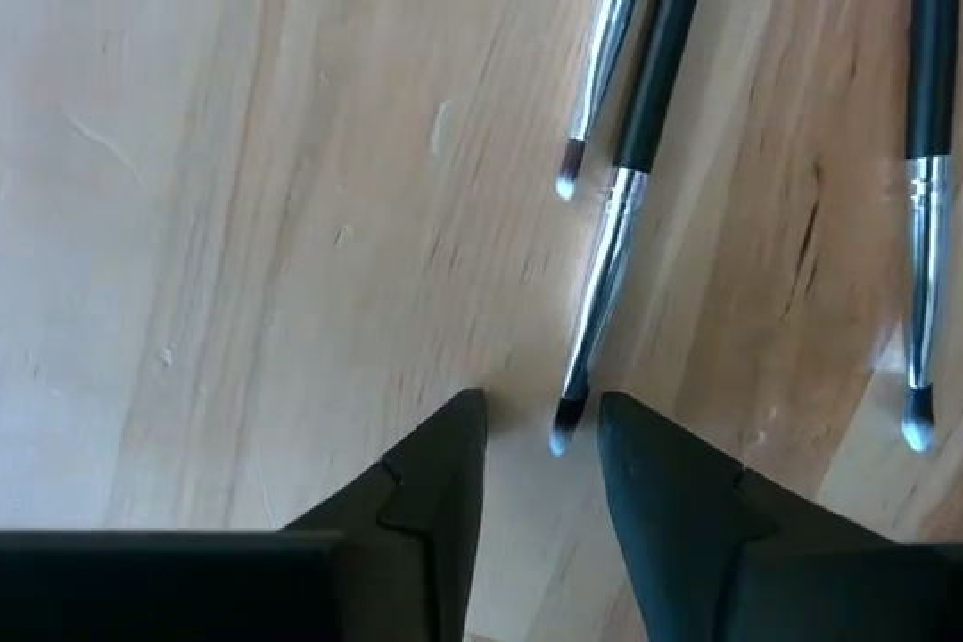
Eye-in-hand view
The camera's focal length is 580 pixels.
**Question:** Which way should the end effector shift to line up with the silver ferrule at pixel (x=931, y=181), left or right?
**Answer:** right

